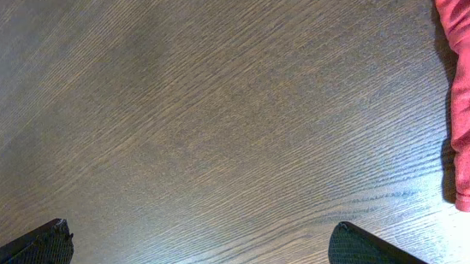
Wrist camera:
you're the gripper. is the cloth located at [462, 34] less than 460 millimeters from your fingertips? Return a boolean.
True
